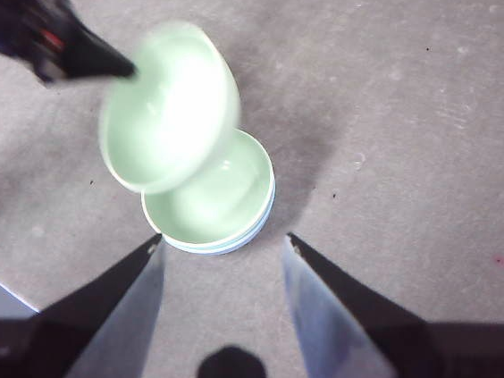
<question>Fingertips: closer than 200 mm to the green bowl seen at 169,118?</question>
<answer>No</answer>
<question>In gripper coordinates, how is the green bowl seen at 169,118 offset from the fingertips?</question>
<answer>Left 53 mm; down 24 mm; forward 259 mm</answer>
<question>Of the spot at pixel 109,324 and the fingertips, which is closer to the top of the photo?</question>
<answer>The fingertips</answer>
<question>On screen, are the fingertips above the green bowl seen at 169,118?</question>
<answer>No</answer>
